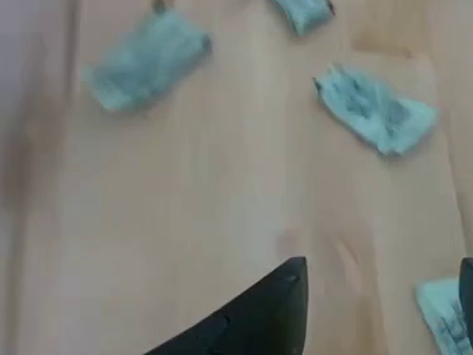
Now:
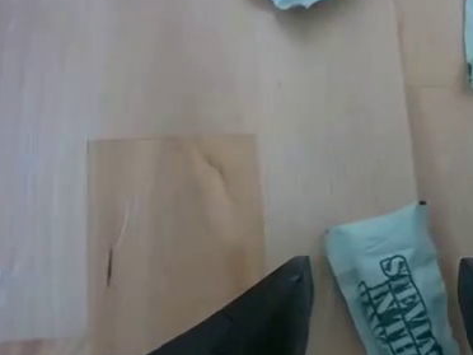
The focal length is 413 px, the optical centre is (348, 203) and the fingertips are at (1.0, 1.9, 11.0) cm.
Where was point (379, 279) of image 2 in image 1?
[451, 314]
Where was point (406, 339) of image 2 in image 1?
[470, 350]
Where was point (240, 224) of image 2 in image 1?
[365, 285]
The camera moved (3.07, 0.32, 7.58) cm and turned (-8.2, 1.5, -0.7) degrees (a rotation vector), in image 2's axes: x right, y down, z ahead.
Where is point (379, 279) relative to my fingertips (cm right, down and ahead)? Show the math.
In image 1: (451, 314)
Lens distortion: small
Without the rotation = (451, 314) rotated by (8.2, -1.5, 0.7) degrees = (436, 253)
Shift in x = 436 - 379 = 57 px
Pixels from centre = 436 - 348 = 88 px
Depth = (focal length × move right - pixels from centre × move ahead) / shift = (413 × 3.07 - 88 × 7.58) / 57 = (1267.91 - 667.04) / 57 = 600.87 / 57 = 10.5 cm
Right of the camera = (x - centre x) × depth / focal length = (379 - 348) × 10.5 / 413 = 0.8 cm
Down from the camera = (y - centre y) × depth / focal length = (279 - 203) × 10.5 / 413 = 1.9 cm
From the fingertips = (right, down, depth) - fingertips = (0.8, 1.9, 10.5) - (1.0, 1.9, 11.0) = (-0.2, 0.0, -0.5) cm
If I closed now, would that point be between the fingertips? yes
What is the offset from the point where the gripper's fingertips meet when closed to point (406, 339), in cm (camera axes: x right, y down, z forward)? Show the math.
In image 1: (470, 350)
Lens distortion: small
Without the rotation = (470, 350) rotated by (8.2, -1.5, 0.7) degrees = (452, 287)
Shift in y = 287 - 339 = -52 px
Pixels from centre = 287 - 203 = 84 px
Depth = (focal length × move down - pixels from centre × move ahead) / shift = (413 × 0.32 - 84 × 7.58) / (-52) = (132.16 - 636.72) / (-52) = -504.56 / (-52) = 9.7 cm
Right of the camera = (x - centre x) × depth / focal length = (406 - 348) × 9.7 / 413 = 1.4 cm
Down from the camera = (y - centre y) × depth / focal length = (339 - 203) × 9.7 / 413 = 3.2 cm
From the fingertips = (right, down, depth) - fingertips = (1.4, 3.2, 9.7) - (1.0, 1.9, 11.0) = (0.4, 1.3, -1.3) cm
If I closed now, would that point be between the fingertips? yes
